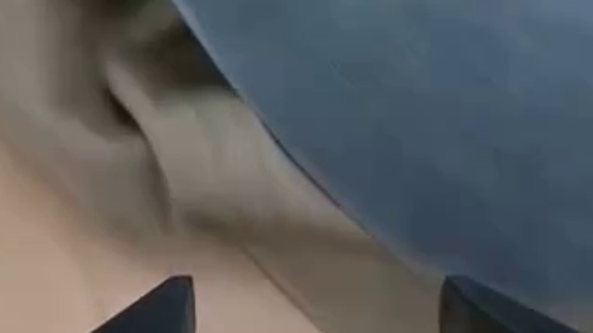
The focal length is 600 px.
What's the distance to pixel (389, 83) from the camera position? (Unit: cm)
15.4 cm
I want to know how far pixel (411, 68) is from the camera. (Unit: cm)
15.5 cm
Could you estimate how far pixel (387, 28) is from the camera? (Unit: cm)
15.8 cm
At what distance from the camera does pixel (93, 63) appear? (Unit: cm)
15.9 cm
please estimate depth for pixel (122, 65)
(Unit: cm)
15.6 cm
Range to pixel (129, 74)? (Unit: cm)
15.4 cm
